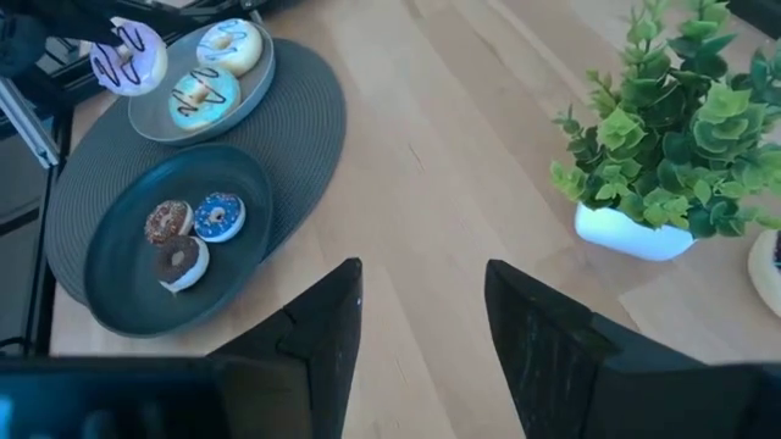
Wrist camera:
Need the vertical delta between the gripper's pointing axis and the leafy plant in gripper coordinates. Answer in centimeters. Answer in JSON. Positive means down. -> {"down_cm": -1.8}
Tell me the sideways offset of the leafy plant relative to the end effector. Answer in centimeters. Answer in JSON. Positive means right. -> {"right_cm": 12.4}
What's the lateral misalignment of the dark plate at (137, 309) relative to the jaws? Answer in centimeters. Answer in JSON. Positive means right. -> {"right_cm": -23.4}
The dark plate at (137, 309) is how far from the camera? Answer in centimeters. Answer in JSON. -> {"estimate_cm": 34.8}
